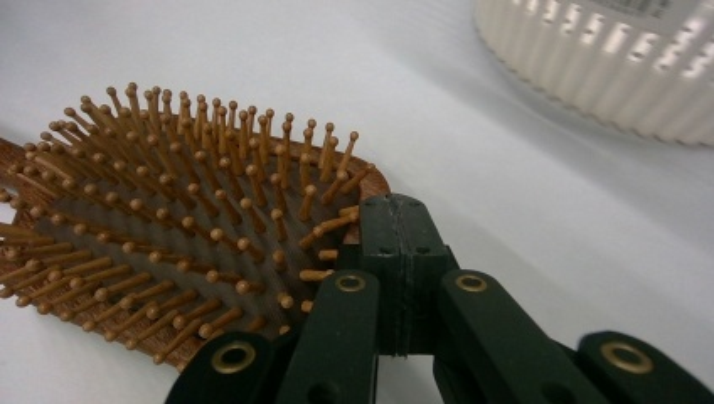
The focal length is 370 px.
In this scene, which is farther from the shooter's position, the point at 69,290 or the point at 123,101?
the point at 123,101

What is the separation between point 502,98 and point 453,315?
0.408 ft

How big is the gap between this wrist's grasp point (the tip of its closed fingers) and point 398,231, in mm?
29

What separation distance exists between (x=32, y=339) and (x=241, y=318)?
0.086 metres

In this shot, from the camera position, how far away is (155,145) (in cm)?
10.6

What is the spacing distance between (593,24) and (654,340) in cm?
10.0

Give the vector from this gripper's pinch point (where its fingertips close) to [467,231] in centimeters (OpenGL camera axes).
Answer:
(3.0, -0.4, -1.7)

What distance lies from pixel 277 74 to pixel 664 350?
0.181 m

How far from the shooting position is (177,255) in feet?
0.320

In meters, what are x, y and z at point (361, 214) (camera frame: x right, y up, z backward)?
(0.001, -0.003, -0.091)

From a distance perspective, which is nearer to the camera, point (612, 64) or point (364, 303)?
point (364, 303)

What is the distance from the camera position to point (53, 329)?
122 mm

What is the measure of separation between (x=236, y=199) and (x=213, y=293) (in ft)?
0.086

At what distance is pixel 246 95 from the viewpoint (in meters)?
0.172

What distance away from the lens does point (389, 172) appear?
144 millimetres

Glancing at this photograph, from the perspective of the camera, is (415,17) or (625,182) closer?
(625,182)

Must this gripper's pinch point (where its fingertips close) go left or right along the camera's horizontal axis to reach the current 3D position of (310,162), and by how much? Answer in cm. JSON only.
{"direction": "left", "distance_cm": 2.3}

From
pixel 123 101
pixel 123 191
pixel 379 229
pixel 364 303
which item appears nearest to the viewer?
pixel 364 303

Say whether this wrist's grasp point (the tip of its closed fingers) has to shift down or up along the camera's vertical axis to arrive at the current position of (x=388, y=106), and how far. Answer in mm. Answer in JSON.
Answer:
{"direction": "up", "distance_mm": 48}

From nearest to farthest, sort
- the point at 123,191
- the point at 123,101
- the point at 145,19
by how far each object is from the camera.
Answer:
1. the point at 123,191
2. the point at 123,101
3. the point at 145,19

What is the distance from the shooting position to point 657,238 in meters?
0.122

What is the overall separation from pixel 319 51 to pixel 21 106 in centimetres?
15.0

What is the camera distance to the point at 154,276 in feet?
0.315

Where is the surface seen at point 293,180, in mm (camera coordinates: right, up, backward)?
(-19, 6, -112)

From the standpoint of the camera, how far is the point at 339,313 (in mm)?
61

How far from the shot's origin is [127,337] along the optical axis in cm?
9.2

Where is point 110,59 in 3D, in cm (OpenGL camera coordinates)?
(-13.1, 7.6, -19.4)
